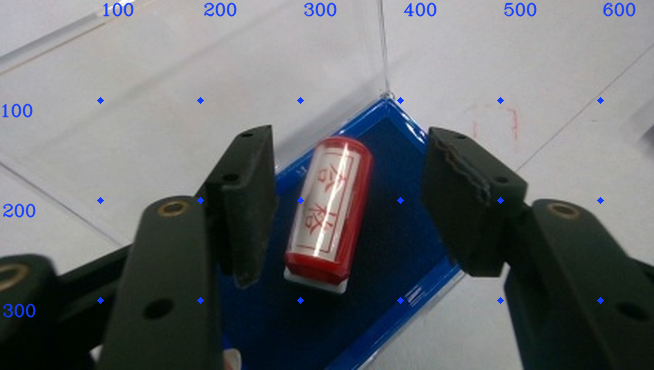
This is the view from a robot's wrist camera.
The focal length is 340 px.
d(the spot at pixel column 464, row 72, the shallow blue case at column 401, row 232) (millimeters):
110
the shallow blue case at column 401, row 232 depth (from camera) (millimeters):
145
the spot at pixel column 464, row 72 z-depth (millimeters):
195
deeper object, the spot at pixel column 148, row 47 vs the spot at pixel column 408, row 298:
spot at pixel column 148, row 47
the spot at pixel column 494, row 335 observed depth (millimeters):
145
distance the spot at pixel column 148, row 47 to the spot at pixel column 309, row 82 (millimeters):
97
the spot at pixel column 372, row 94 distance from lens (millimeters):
188
